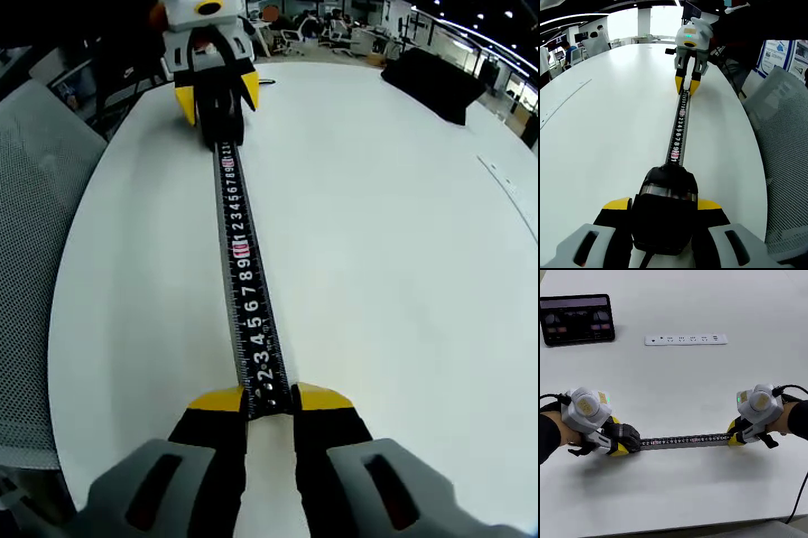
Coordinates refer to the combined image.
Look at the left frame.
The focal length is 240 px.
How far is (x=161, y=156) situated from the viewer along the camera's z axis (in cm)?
23.7

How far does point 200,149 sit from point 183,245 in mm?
132

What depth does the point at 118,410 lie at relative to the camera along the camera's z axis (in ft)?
0.379

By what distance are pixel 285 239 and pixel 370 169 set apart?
0.406ft

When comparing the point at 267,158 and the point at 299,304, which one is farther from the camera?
the point at 267,158

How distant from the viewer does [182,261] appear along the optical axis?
0.167 metres

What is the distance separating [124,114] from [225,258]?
62.24 inches

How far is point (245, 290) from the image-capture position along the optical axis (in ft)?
0.481

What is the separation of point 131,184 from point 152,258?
0.114m

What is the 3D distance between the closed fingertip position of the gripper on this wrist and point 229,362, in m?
0.028

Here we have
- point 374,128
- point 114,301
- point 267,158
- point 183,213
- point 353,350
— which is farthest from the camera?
point 374,128

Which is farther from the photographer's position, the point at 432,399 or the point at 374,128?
the point at 374,128

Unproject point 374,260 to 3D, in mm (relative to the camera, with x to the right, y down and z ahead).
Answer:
(76, -6, 160)

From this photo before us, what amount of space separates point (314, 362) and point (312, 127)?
0.256m

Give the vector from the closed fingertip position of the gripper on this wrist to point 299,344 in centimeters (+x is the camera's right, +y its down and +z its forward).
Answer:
(1.7, -2.0, 1.2)

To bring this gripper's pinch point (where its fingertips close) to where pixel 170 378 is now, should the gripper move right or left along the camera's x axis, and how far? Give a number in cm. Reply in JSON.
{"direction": "left", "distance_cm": 6.2}

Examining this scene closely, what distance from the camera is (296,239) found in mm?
171

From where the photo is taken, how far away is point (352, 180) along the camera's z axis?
0.656 ft

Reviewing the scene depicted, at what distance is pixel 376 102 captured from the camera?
0.984 ft

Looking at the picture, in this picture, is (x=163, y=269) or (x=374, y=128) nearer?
(x=163, y=269)

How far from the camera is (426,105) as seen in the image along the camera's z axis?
314 mm

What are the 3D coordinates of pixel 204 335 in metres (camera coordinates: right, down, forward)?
(-0.040, 0.042, 0.141)

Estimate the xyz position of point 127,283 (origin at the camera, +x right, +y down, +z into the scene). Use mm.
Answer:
(-110, 10, 161)

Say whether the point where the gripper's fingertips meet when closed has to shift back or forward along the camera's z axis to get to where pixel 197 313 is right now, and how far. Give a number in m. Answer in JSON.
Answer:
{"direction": "forward", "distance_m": 0.024}

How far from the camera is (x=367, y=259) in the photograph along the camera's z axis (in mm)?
161

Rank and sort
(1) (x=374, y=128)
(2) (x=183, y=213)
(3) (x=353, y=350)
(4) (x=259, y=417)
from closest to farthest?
(4) (x=259, y=417)
(3) (x=353, y=350)
(2) (x=183, y=213)
(1) (x=374, y=128)

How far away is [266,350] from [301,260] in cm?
6.7
